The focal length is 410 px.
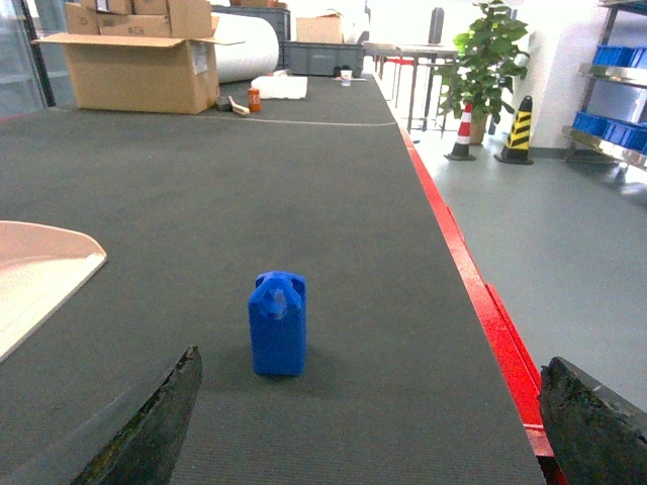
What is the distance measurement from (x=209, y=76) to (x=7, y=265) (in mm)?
1239

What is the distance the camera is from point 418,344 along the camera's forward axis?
1.357 ft

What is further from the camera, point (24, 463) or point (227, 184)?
point (227, 184)

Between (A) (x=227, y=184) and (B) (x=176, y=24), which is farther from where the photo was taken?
(B) (x=176, y=24)

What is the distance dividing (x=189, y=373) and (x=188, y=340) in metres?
0.351

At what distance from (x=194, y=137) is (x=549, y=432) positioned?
47.37 inches

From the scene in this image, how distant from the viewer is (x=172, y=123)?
1308 millimetres

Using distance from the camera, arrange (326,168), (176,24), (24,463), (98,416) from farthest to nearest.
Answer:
(176,24)
(326,168)
(24,463)
(98,416)

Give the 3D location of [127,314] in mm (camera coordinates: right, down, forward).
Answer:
(-223, 69, 443)

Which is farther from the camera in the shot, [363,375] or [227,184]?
[227,184]

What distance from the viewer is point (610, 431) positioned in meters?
0.077

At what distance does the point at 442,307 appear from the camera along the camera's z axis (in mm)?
472

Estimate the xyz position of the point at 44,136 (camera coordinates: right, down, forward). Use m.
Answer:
(-0.797, -0.322, 1.121)

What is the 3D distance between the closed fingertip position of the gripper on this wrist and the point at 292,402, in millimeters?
265

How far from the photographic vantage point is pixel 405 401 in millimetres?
345

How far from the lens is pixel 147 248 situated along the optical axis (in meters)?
0.584

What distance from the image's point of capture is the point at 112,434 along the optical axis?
68 millimetres

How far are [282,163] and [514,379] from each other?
0.741 meters

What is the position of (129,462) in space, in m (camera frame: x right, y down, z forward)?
(-0.032, 0.033, 0.064)

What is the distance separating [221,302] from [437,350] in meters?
0.245

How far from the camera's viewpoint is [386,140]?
1.180 m

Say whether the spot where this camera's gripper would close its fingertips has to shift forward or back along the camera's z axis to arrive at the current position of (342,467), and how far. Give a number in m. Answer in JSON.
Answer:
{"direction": "forward", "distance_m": 0.190}

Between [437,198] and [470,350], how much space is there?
451 millimetres

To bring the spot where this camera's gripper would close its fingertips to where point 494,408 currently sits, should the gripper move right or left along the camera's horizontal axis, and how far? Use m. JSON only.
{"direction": "right", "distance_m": 0.129}

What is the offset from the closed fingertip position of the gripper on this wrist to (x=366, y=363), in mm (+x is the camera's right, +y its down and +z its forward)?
(25, 83, 284)

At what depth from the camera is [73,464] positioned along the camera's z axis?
0.062m

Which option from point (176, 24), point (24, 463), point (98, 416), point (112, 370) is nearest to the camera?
point (98, 416)
